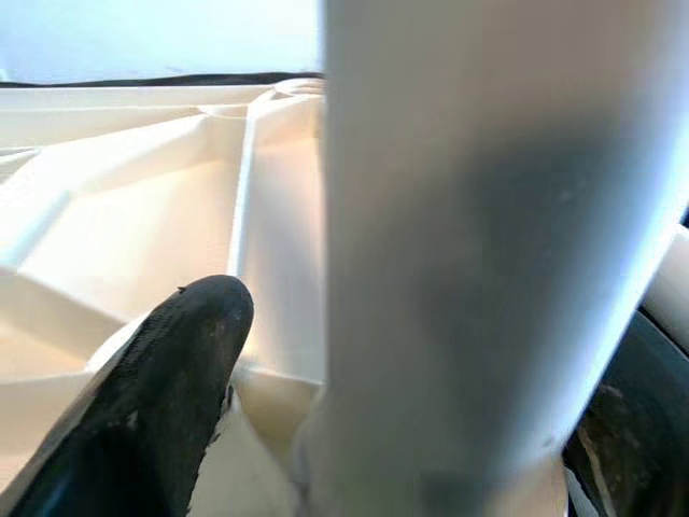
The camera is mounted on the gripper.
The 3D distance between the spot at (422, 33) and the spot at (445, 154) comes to 2 centimeters.
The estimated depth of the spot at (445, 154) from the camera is 7 centimeters.
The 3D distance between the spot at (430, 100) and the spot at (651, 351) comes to 5 centimeters.
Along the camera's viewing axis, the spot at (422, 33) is 7 centimeters out.
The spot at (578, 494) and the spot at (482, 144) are 6 centimeters apart.
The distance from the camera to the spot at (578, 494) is 7 centimeters.
